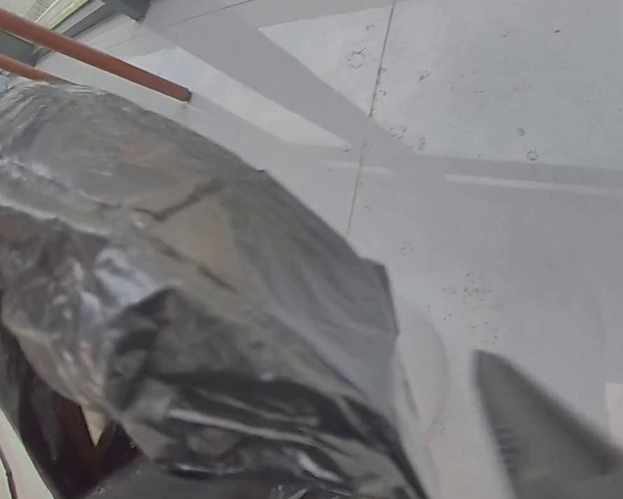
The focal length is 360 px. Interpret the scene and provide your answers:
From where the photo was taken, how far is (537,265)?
0.30 m

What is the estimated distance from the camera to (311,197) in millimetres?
468

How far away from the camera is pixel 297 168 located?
1.584ft

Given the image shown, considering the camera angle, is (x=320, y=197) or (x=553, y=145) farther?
(x=320, y=197)

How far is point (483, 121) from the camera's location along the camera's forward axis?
33.7 cm

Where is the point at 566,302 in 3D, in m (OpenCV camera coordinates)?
(0.230, 0.059, 0.288)

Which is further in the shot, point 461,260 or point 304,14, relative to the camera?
point 304,14

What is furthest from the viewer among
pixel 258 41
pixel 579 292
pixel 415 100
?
pixel 258 41

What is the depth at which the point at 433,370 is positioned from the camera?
1.196 feet

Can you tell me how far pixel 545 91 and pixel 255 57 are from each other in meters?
0.45

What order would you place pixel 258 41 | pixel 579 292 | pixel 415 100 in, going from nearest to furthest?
pixel 579 292 < pixel 415 100 < pixel 258 41

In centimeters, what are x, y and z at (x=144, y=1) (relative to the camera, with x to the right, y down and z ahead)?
(-48.7, -62.8, 82.2)

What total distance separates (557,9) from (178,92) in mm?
631

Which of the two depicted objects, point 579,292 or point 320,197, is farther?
point 320,197

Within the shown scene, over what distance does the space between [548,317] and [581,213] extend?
10.4 cm

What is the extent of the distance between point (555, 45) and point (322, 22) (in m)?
0.34

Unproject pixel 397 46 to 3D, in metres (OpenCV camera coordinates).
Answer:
(0.101, -0.252, 0.401)

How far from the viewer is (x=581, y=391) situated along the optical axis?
0.906ft

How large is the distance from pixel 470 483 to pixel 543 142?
364mm

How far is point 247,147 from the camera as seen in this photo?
1.788 ft

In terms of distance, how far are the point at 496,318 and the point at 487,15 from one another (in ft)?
1.12

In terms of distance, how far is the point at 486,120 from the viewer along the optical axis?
0.34m

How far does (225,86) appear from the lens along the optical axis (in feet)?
1.94
